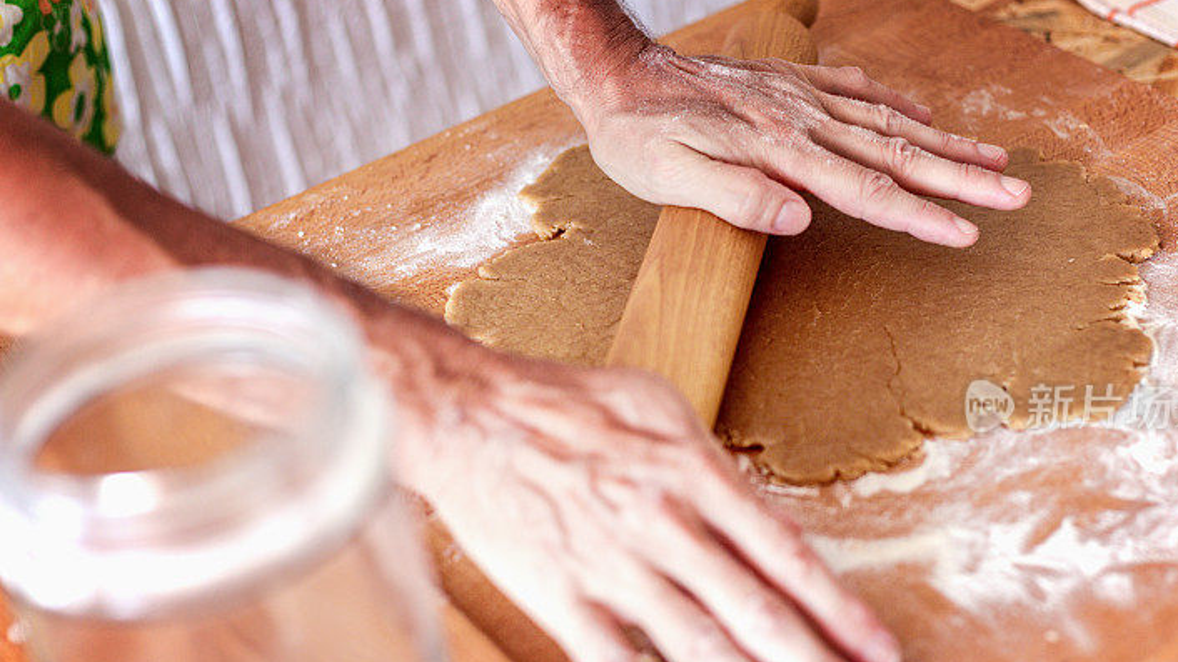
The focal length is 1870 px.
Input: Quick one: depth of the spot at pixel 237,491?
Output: Approximately 0.521 m.
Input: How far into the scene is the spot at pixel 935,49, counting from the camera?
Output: Approximately 1.126 m.
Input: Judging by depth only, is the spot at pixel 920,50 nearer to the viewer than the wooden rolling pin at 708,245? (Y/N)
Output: N.
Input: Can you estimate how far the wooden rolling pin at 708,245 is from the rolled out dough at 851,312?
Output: Approximately 0.077 m.
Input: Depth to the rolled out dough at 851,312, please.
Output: Approximately 0.906 m.
